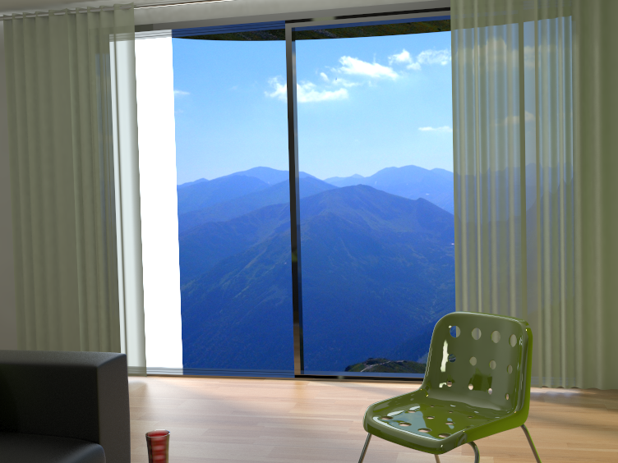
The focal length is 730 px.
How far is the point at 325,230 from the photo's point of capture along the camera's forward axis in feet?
36.5

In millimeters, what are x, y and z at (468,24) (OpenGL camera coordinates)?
(990, 1284, -4502)

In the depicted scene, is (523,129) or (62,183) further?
(62,183)

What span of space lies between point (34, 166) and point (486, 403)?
3.78 meters

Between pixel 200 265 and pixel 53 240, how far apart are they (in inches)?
227

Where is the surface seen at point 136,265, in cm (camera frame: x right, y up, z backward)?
(-120, -24, -507)

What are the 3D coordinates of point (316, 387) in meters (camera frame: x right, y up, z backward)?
(0.05, -1.02, -4.74)

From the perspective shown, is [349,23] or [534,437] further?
[349,23]

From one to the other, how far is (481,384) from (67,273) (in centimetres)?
340

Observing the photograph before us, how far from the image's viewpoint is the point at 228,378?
200 inches

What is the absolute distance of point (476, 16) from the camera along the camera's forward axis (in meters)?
4.48

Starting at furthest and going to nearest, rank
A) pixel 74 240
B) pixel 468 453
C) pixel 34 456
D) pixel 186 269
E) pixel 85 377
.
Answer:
pixel 186 269 → pixel 74 240 → pixel 468 453 → pixel 85 377 → pixel 34 456

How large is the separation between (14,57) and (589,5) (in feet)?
12.7

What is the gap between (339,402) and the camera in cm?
438

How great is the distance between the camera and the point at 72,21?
513 centimetres

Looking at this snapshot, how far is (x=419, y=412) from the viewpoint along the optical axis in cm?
272

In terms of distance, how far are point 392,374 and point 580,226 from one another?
5.12 feet

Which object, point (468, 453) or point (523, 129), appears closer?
point (468, 453)

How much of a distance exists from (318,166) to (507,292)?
6.79 metres

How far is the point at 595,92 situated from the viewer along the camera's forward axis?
4.35 meters

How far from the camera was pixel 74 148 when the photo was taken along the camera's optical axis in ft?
16.9

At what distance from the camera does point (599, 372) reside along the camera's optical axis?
4402mm

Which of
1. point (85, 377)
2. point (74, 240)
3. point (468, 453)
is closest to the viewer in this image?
point (85, 377)
